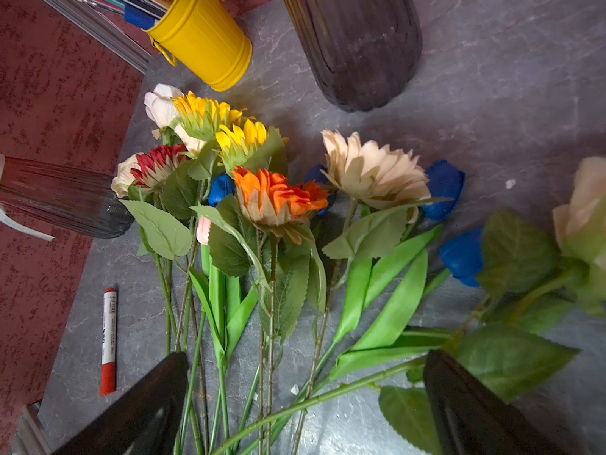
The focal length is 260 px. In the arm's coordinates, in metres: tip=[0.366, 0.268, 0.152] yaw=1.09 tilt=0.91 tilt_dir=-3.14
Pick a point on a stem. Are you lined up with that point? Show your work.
Stem: at (308, 403)
Where the gripper would land if lowered vertically: (385, 340)
Error right in the picture: about -0.057 m
Error up in the picture: about -0.044 m
Picture right, in the arm's axes = (cos(yaw), sin(yaw)) = (cos(1.09), sin(1.09)) = (0.462, 0.887)
Picture up, in the arm's axes = (-sin(yaw), cos(yaw)) = (-0.887, 0.462)
Move = error right * picture right + error up * picture up = -0.057 * (0.462, 0.887) + (-0.044) * (-0.887, 0.462) = (0.013, -0.071) m
New position = tip + move = (0.366, 0.268) + (0.013, -0.071) = (0.379, 0.197) m
Distance to move = sqrt(0.013^2 + (-0.071)^2) = 0.072 m
Lined up (within 0.02 m)? 0.072 >= 0.02, so no
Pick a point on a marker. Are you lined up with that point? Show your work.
Marker: at (111, 294)
Where the gripper would land if lowered vertically: (385, 340)
Error right in the picture: about -0.429 m
Error up in the picture: about 0.039 m
Picture right, in the arm's axes = (cos(yaw), sin(yaw)) = (cos(1.09), sin(1.09)) = (0.462, 0.887)
Picture up, in the arm's axes = (-sin(yaw), cos(yaw)) = (-0.887, 0.462)
Move = error right * picture right + error up * picture up = -0.429 * (0.462, 0.887) + 0.039 * (-0.887, 0.462) = (-0.233, -0.363) m
New position = tip + move = (0.366, 0.268) + (-0.233, -0.363) = (0.133, -0.095) m
Distance to move = sqrt((-0.233)^2 + (-0.363)^2) = 0.431 m
Lined up (within 0.02 m)? 0.431 >= 0.02, so no
